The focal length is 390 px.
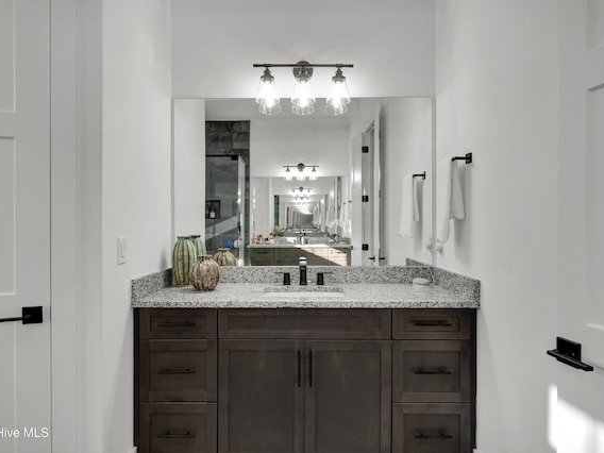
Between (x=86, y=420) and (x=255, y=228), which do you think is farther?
(x=255, y=228)

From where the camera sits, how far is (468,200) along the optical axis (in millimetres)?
1993

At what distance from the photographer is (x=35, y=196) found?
1.50m

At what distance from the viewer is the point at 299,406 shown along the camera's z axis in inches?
75.1

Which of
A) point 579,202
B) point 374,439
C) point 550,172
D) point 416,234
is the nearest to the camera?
point 579,202

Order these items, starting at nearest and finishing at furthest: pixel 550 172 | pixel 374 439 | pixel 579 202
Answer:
pixel 579 202 < pixel 550 172 < pixel 374 439

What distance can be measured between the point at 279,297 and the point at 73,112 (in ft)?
4.13

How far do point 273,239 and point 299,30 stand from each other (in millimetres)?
1322

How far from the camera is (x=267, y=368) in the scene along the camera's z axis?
1916 millimetres

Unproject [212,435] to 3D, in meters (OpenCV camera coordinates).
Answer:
(-0.44, 1.01, 1.90)

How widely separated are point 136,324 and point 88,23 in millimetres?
1345

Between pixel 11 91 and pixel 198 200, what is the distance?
1.16 m

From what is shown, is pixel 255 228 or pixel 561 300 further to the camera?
pixel 255 228

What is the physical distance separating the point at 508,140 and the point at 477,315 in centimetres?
84

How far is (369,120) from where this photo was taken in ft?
8.25

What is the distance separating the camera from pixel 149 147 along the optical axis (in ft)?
6.89

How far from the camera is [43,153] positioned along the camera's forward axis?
151 cm

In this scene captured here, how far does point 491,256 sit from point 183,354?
1512 millimetres

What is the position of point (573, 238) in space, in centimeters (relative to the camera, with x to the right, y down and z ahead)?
(72, 3, 105)

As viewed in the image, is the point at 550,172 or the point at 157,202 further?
the point at 157,202

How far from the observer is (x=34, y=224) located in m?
1.50

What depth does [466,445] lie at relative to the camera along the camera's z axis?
6.27ft

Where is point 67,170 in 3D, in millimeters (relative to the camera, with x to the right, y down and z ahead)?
(-926, -221, 1532)
